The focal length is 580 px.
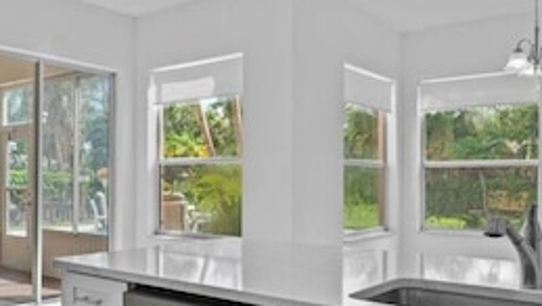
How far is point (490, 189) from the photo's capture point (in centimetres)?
602

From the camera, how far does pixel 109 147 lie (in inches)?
224

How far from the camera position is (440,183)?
6366 mm

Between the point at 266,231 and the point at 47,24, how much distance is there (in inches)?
103

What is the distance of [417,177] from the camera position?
6.44 meters

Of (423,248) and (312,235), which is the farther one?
(423,248)

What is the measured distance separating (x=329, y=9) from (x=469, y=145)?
2190mm

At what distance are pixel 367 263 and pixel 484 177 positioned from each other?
454cm

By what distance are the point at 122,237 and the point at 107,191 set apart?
0.48 meters

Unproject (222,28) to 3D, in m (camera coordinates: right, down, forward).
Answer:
(-0.43, -1.08, 5.14)

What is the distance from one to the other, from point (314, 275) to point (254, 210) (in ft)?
10.2

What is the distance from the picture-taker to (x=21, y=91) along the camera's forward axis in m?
5.94

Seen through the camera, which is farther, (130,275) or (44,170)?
(44,170)

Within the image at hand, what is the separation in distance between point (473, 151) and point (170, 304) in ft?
16.8

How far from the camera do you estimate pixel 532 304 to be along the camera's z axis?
5.02ft

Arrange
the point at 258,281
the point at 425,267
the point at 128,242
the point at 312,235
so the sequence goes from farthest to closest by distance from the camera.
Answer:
the point at 128,242, the point at 312,235, the point at 425,267, the point at 258,281

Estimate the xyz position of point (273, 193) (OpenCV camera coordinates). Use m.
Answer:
(0.01, 0.33, 4.67)

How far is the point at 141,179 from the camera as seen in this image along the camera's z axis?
570cm

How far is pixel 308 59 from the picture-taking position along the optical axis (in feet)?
15.8

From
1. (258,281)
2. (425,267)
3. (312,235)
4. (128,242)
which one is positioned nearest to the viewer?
(258,281)

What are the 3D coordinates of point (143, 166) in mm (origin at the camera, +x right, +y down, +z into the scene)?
(-1257, 140, 5685)

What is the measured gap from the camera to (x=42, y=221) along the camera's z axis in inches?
208
